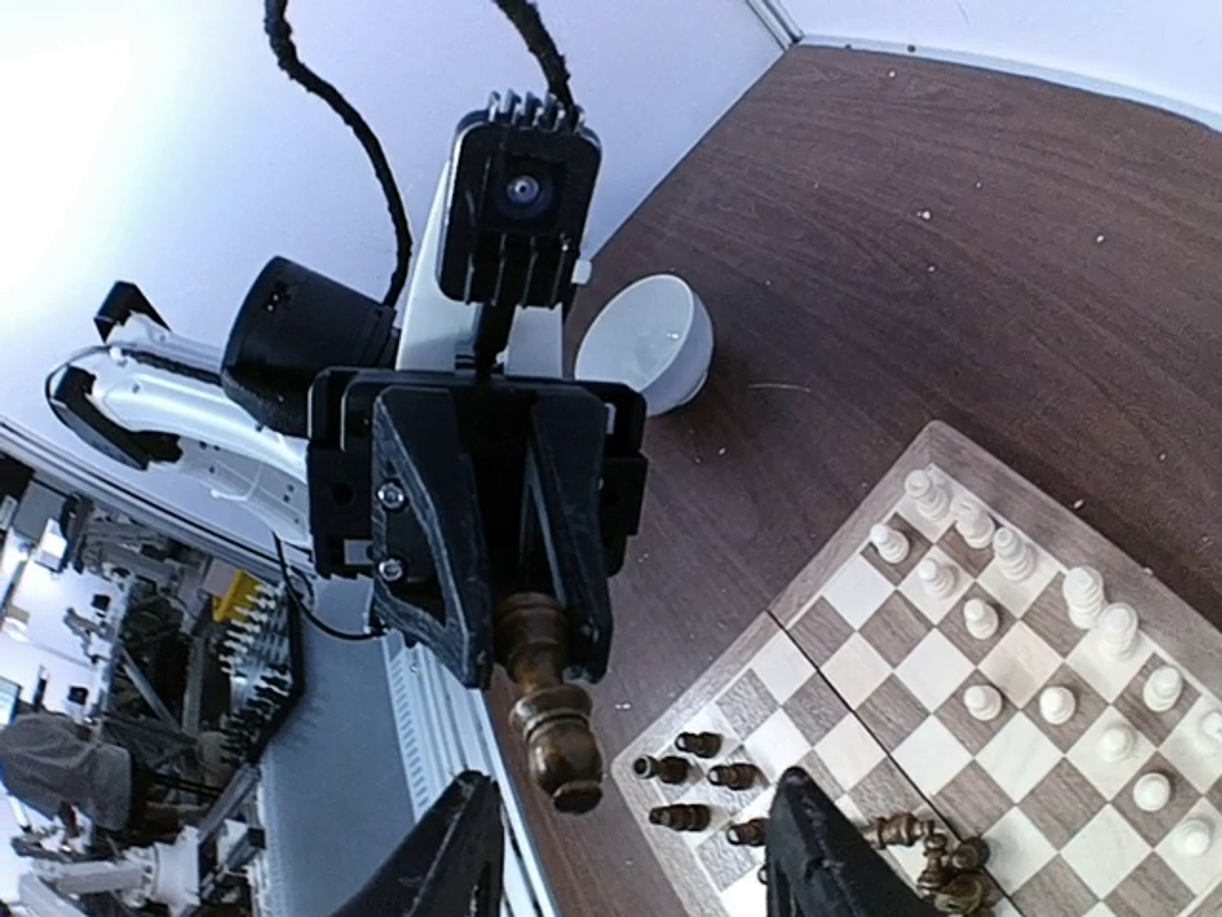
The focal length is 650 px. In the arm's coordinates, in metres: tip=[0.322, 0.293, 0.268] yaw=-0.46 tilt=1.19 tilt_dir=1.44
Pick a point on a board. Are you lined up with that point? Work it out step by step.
Board: at (842, 686)
Where the gripper would land if it went straight down: (631, 800)
Offset right in the image: about -0.045 m, ignoring height (the point only appears right of the landing spot because of the viewpoint)
Offset up in the image: about 0.078 m
Image right, in the arm's axes = (cos(yaw), sin(yaw)) = (cos(-0.46), sin(-0.46)) = (0.896, -0.444)
Image up, in the arm's axes = (-sin(yaw), cos(yaw)) = (0.444, 0.896)
Move = offset right * image right + offset up * image up = -0.045 * (0.896, -0.444) + 0.078 * (0.444, 0.896) = (-0.006, 0.090) m
Goal = tip + move = (0.322, 0.293) + (-0.006, 0.090) = (0.316, 0.383) m
Length of the move = sqrt((-0.006)^2 + 0.090^2) = 0.090 m
Lined up (within 0.02 m)? 0.090 >= 0.02, so no
